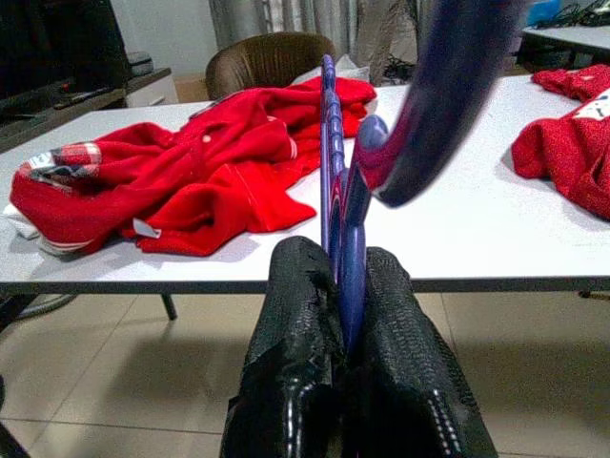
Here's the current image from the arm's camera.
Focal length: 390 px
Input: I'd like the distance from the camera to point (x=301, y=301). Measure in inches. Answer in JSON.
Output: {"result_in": 2.6}
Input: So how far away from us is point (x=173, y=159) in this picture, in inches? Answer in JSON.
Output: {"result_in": 16.8}
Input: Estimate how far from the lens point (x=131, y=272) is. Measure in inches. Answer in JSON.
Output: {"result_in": 13.8}
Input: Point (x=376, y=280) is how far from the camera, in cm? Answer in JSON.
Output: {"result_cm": 7.4}
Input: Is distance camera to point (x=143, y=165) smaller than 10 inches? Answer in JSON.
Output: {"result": false}
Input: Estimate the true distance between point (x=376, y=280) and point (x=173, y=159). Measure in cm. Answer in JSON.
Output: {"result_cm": 39.5}
